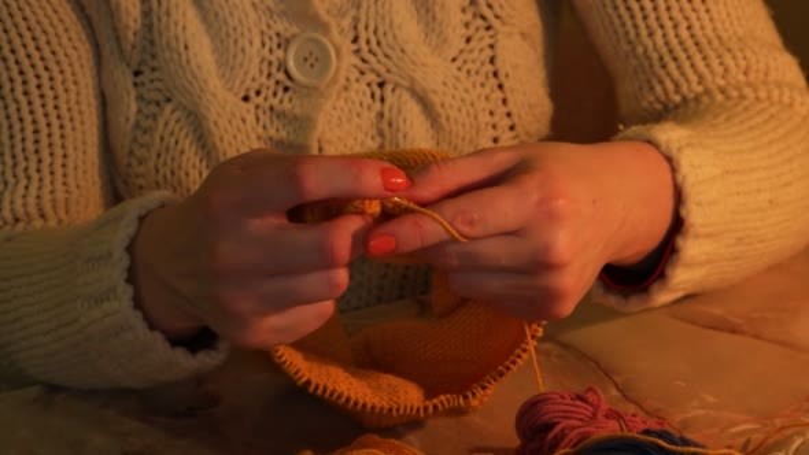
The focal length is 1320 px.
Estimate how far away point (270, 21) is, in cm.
72.0
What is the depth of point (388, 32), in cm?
73.5
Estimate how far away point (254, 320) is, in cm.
58.6
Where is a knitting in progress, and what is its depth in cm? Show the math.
Pixel: (407, 347)
Edges: (295, 215), (495, 383)
Apparent size = sqrt((495 - 295)^2 + (383 - 215)^2) = 261 px
Actual size ≈ 13.0 cm
Depth = focal length * actual size / apparent size = 1320 * 13.0 / 261 = 65.7 cm
